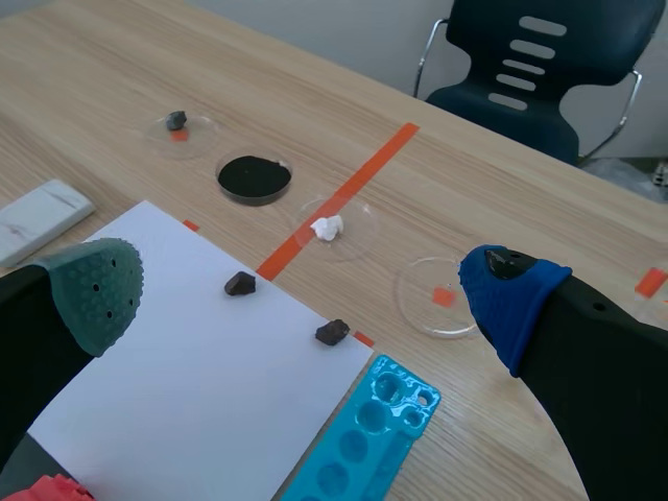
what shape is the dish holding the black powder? round and shallow
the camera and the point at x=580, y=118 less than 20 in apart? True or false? false
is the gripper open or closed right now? open, fingers wide apart
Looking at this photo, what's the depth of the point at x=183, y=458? 11.8 in
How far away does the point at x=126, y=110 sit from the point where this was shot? 21.3 in
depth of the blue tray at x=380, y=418 10.4 in
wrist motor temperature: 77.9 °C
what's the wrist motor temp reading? The wrist motor is reading 77.9 °C.
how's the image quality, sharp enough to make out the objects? a bit soft, but objects are clear
